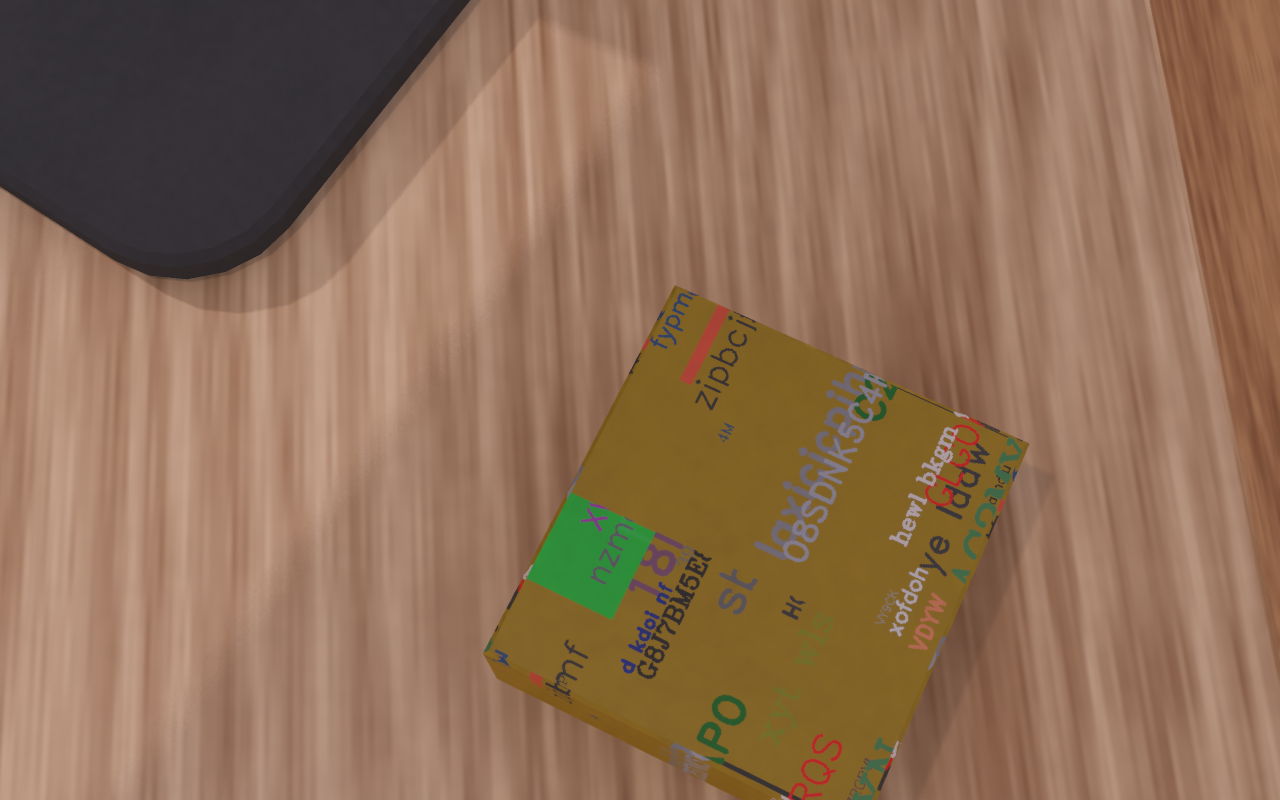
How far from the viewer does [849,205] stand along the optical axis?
33.6 cm

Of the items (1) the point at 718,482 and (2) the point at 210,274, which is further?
(2) the point at 210,274

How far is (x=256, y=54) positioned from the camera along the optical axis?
1.105 ft

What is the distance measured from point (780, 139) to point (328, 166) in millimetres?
95

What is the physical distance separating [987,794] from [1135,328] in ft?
0.326

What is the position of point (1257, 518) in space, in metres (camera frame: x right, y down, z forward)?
(0.367, 0.070, 0.954)

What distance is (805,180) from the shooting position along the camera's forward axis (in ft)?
1.108

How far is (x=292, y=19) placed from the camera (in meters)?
0.339

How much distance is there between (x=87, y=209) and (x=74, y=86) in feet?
0.095

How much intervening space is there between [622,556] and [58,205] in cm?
14.0

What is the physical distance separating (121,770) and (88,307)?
0.310 ft

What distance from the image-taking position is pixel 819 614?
0.278 metres

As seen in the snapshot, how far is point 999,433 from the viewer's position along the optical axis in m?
0.289

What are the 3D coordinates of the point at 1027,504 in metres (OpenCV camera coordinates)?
(0.076, 0.020, 0.315)

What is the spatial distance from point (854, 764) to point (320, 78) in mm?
177

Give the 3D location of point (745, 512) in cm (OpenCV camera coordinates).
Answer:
(1.9, 2.0, 28.4)

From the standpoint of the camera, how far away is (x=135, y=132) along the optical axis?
33.1 centimetres

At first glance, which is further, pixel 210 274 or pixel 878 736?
pixel 210 274

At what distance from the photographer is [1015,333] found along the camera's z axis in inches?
12.84

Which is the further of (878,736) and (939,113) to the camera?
(939,113)

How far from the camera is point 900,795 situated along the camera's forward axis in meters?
0.297
